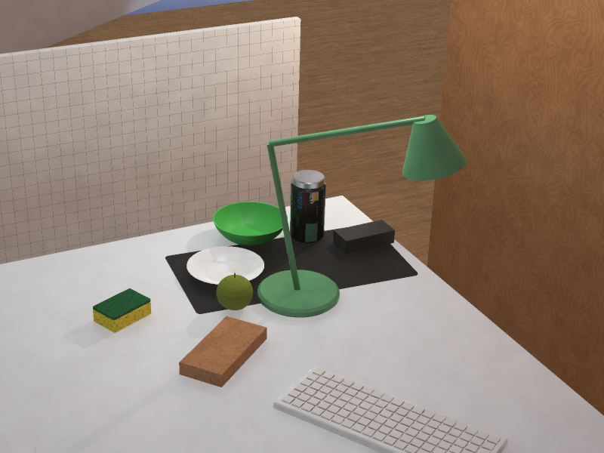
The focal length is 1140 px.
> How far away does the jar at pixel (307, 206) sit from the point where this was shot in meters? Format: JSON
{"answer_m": 2.33}
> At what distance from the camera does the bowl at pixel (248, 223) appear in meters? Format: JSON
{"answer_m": 2.43}
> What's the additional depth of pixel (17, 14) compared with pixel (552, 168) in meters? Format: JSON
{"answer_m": 3.61}
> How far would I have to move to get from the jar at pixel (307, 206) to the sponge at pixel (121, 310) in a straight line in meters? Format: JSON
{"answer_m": 0.47}
